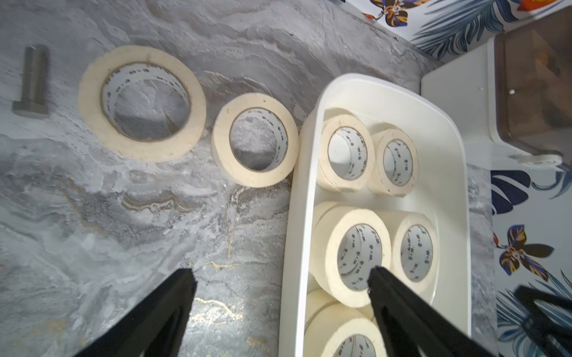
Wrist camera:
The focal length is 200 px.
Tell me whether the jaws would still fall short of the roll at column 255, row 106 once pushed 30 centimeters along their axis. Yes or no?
No
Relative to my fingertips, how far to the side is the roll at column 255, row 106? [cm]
3.4 left
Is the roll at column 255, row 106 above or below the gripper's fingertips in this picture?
Above
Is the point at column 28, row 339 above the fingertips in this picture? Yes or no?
No
